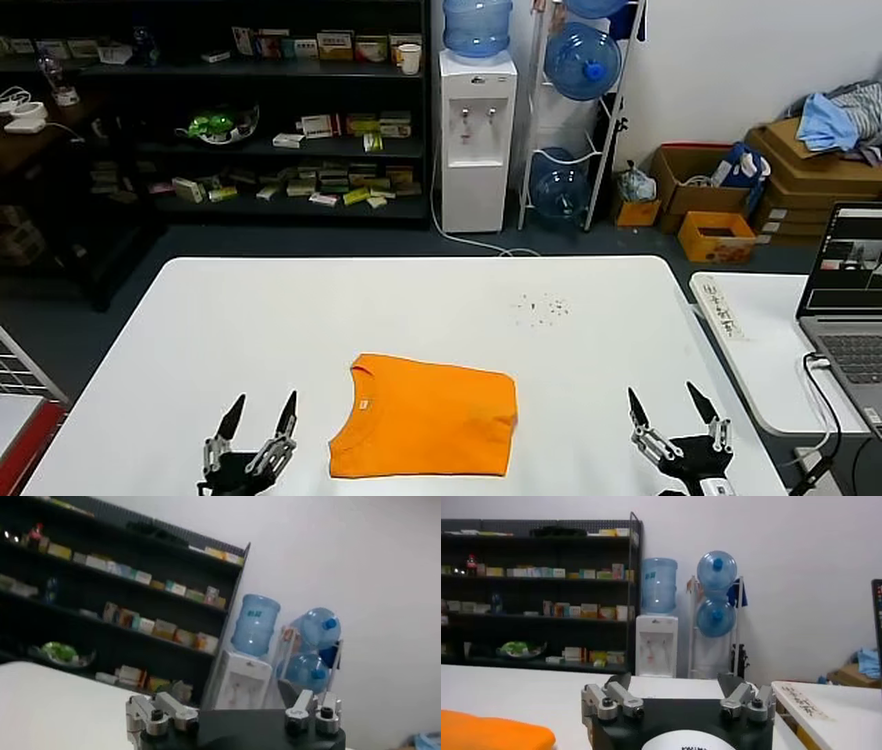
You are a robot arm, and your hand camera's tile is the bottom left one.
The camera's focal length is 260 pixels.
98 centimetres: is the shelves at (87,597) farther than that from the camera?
yes
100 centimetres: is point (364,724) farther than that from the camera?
yes
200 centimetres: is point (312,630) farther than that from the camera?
no
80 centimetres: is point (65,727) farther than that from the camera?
no
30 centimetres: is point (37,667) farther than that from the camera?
yes
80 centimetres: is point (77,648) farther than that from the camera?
yes
